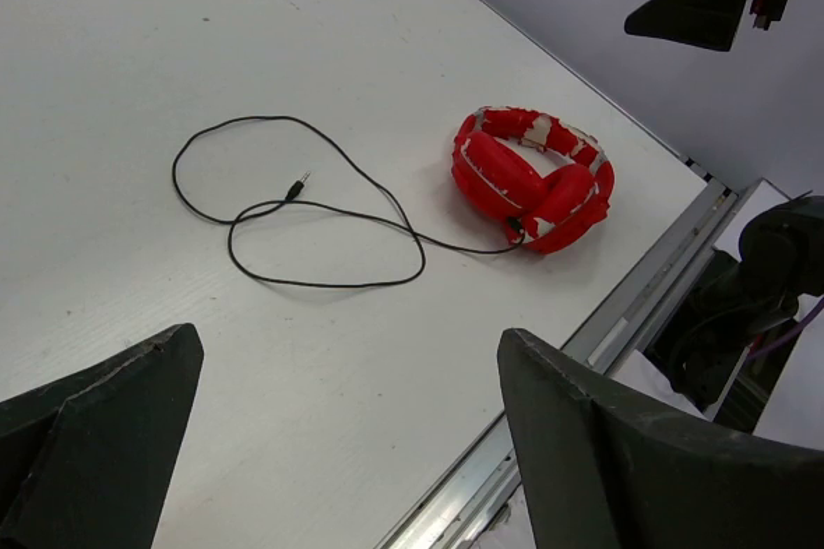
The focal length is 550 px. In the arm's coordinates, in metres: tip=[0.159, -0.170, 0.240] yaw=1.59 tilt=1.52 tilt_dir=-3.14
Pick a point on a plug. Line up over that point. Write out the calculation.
Plug: at (296, 186)
Where the gripper would land: (247, 522)
Error right in the image ≈ 0.005 m
Error up in the image ≈ 0.268 m
Image right, in the arm's axes = (cos(yaw), sin(yaw)) = (cos(1.59), sin(1.59)) = (-0.019, 1.000)
Image up, in the arm's axes = (-sin(yaw), cos(yaw)) = (-1.000, -0.019)
Move = error right × image right + error up × image up = 0.005 × (-0.019, 1.000) + 0.268 × (-1.000, -0.019) = (-0.268, 0.000) m
New position = tip + move = (0.159, -0.170) + (-0.268, 0.000) = (-0.109, -0.170) m
Distance to move = √((-0.268)² + 0.000²) = 0.268 m
Lined up to begin with (within 0.02 m)? 0.268 ≥ 0.02, so no
